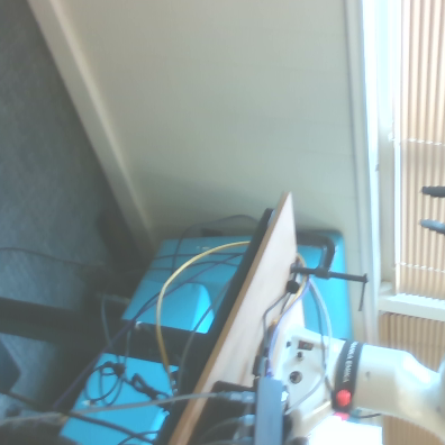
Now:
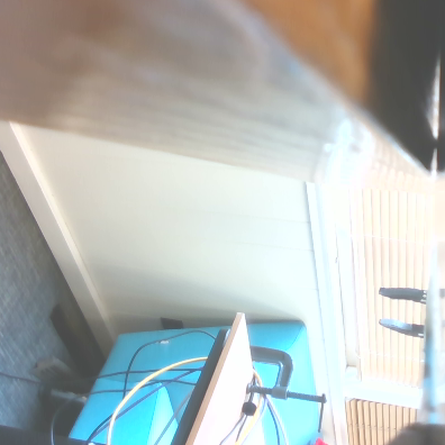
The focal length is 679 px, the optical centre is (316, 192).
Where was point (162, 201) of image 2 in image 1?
[204, 106]
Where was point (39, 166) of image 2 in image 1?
[84, 69]
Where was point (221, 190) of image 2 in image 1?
[263, 94]
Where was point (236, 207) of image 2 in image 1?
[277, 112]
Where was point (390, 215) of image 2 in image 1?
[432, 120]
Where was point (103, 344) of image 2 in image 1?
[146, 253]
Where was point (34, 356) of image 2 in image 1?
[80, 258]
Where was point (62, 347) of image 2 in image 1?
[107, 253]
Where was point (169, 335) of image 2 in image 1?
[210, 241]
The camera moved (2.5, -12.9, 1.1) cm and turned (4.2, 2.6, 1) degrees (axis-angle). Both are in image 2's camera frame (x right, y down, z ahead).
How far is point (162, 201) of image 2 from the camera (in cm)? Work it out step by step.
In image 1: (204, 106)
Lens distortion: small
Without the rotation = (204, 106) rotated by (-4.2, -2.6, -1) degrees = (172, 158)
Shift in y = 158 - 201 = -43 px
Pixels from centre = 158 - 192 = -34 px
Depth = (focal length * move down - pixels from centre * move ahead) / shift = (679 * (-12.9) - (-34) * 1.1) / (-43) = (-8759.1 - (-37.4)) / (-43) = -8721.7 / (-43) = 202.8 cm
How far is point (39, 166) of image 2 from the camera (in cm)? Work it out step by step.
In image 1: (84, 69)
Lens distortion: small
Without the rotation = (84, 69) rotated by (-4.2, -2.6, -1) degrees = (50, 123)
Shift in y = 123 - 166 = -43 px
Pixels from centre = 123 - 192 = -69 px
Depth = (focal length * move down - pixels from centre * move ahead) / shift = (679 * (-12.9) - (-69) * 1.1) / (-43) = (-8759.1 - (-75.9)) / (-43) = -8683.2 / (-43) = 201.9 cm
